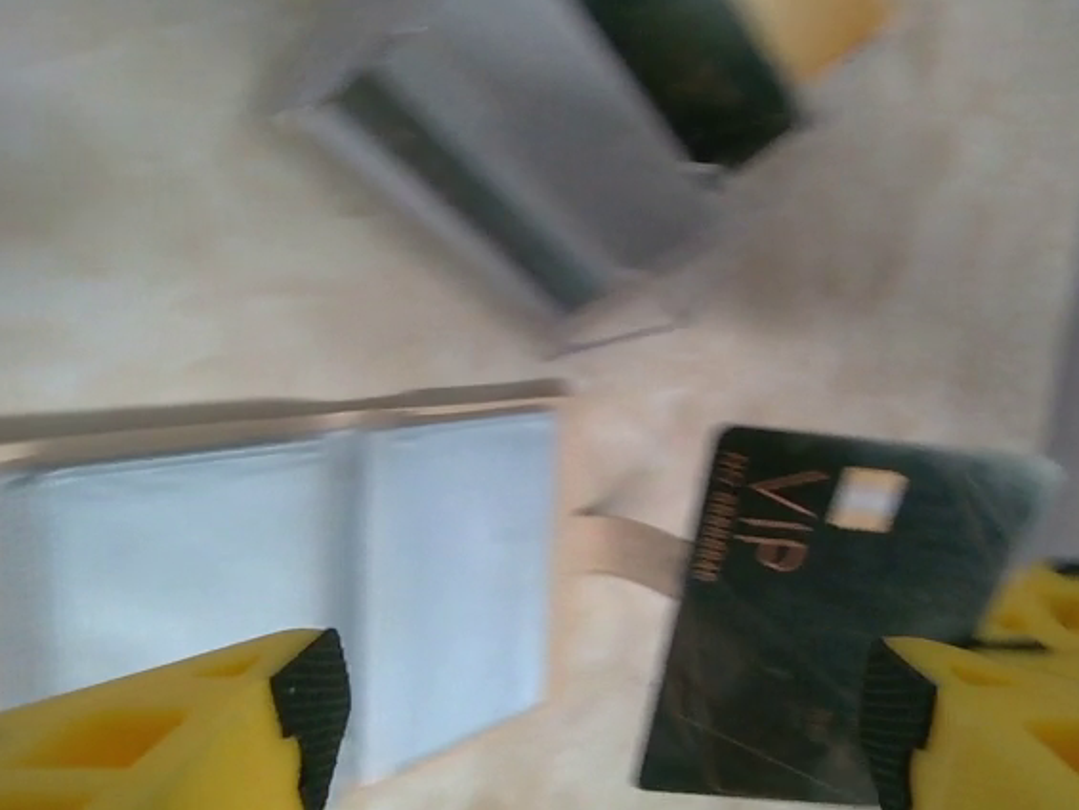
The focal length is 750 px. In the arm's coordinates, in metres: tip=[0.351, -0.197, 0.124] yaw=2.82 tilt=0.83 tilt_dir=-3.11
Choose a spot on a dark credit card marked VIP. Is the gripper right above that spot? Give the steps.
Dark credit card marked VIP: pixel (841, 640)
Going straight down, the gripper lands at: (256, 479)
Gap right in the picture ≈ 0.051 m
Gap up in the picture ≈ -0.014 m
Picture right, in the arm's axes = (cos(yaw), sin(yaw)) = (cos(2.82), sin(2.82)) = (-0.949, 0.316)
Picture up, in the arm's axes = (-sin(yaw), cos(yaw)) = (-0.316, -0.949)
Move = gap right × picture right + gap up × picture up = 0.051 × (-0.949, 0.316) + (-0.014) × (-0.316, -0.949) = (-0.044, 0.029) m
New position = tip + move = (0.351, -0.197) + (-0.044, 0.029) = (0.307, -0.168) m
Length of the move = √((-0.044)² + 0.029²) = 0.053 m
Lined up (within 0.02 m)? 0.053 ≥ 0.02, so no
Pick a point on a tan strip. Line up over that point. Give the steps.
Tan strip: pixel (621, 547)
Going straight down, the gripper lands at: (256, 479)
Gap right in the picture ≈ 0.120 m
Gap up in the picture ≈ -0.051 m
Picture right, in the arm's axes = (cos(yaw), sin(yaw)) = (cos(2.82), sin(2.82)) = (-0.949, 0.316)
Picture up, in the arm's axes = (-sin(yaw), cos(yaw)) = (-0.316, -0.949)
Move = gap right × picture right + gap up × picture up = 0.120 × (-0.949, 0.316) + (-0.051) × (-0.316, -0.949) = (-0.098, 0.086) m
New position = tip + move = (0.351, -0.197) + (-0.098, 0.086) = (0.253, -0.111) m
Length of the move = √((-0.098)² + 0.086²) = 0.130 m
Already lined up (within 0.02 m)? 0.130 ≥ 0.02, so no
